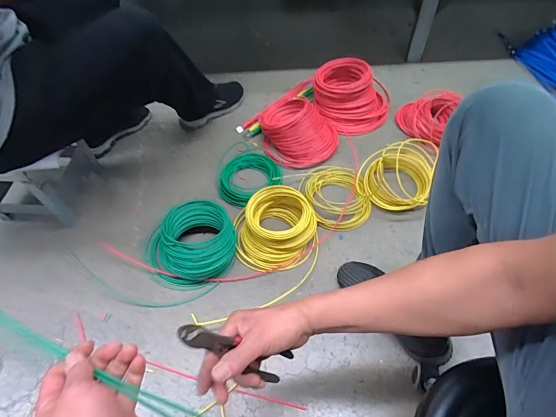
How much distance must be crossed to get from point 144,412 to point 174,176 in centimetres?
62.4

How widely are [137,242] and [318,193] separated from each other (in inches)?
19.64

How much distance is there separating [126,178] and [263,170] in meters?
0.41

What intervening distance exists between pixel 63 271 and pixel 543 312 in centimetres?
97.5

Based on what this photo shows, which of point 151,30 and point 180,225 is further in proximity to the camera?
point 180,225

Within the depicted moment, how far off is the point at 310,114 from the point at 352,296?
2.535ft

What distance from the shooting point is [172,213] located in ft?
2.91

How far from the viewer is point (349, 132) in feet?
3.75

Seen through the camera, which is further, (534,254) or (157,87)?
(157,87)

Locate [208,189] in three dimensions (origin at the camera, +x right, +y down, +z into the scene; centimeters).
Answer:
(-20.3, -5.7, 104.3)

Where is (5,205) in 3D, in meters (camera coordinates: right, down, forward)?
(-0.735, -0.008, 0.963)

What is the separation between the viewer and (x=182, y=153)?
1.13 meters

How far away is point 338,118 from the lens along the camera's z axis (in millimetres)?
1144

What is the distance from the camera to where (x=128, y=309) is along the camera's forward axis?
32.89 inches

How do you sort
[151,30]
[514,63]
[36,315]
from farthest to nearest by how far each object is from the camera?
1. [514,63]
2. [36,315]
3. [151,30]

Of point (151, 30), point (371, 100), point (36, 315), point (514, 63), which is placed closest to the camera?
point (151, 30)

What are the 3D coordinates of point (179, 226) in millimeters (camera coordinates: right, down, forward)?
(-243, 44, 880)

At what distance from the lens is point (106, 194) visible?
3.414 ft

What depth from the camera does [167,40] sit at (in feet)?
2.65

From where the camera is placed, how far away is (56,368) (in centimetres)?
35.7

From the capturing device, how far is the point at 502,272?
1.217 ft

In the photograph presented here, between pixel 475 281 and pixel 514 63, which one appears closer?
pixel 475 281

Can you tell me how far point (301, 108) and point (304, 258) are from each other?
48.5cm
